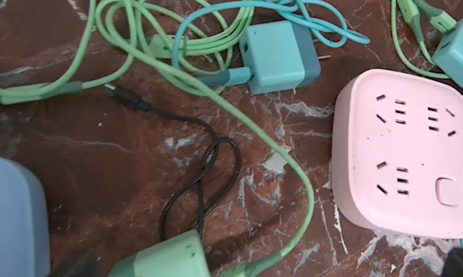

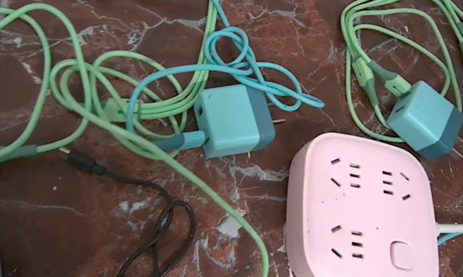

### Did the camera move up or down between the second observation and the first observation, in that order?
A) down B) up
A

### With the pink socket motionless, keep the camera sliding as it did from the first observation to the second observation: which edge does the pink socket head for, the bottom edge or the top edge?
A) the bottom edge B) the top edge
A

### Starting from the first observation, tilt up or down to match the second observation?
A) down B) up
B

